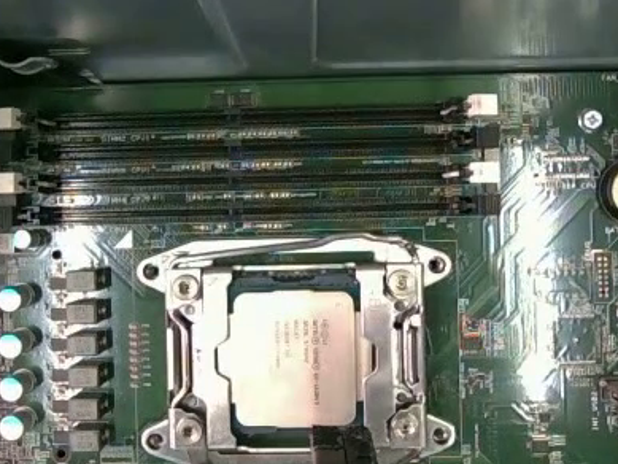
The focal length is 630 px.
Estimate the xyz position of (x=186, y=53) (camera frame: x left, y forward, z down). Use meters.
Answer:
(0.036, 0.183, -0.053)

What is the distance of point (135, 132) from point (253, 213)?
0.156ft

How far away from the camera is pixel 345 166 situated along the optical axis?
0.675ft

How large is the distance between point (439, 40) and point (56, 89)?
0.414 ft

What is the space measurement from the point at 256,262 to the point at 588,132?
0.387 ft

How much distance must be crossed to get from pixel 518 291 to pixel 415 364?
4.2cm

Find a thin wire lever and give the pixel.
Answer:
[289,247]

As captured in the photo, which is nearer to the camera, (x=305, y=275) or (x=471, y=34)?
(x=471, y=34)

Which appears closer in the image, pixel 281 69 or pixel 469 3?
pixel 469 3

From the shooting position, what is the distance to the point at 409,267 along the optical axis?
20.3 cm

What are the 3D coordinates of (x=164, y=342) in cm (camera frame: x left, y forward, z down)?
(4.8, 20.9, 3.6)

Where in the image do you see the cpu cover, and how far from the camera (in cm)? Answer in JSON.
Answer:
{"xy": [186, 347], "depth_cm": 20.5}

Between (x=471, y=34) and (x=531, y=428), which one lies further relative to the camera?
(x=531, y=428)

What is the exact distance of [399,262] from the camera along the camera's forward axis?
20.4cm

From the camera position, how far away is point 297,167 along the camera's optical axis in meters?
0.206

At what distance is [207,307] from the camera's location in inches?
7.96

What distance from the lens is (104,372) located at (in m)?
0.208

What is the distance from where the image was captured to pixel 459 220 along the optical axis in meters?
0.208

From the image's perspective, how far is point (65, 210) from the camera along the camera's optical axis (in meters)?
0.206
